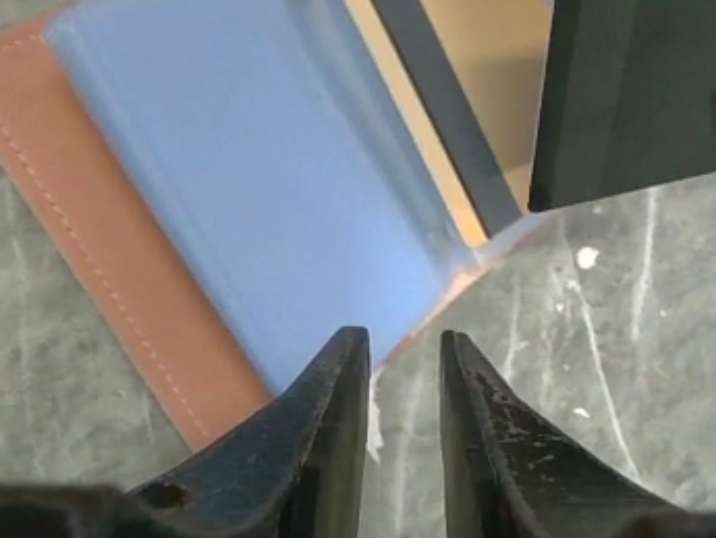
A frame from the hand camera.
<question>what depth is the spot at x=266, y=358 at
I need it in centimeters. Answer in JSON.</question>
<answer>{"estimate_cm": 17.0}</answer>
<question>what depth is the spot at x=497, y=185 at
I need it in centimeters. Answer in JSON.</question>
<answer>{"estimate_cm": 20.8}</answer>
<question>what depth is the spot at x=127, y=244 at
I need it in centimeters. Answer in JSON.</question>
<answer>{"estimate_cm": 17.3}</answer>
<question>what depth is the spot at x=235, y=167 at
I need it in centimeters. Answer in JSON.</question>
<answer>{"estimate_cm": 16.9}</answer>
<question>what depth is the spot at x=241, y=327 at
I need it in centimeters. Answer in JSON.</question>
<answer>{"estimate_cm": 16.5}</answer>
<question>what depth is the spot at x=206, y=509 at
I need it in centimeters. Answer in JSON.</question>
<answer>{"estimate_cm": 7.1}</answer>
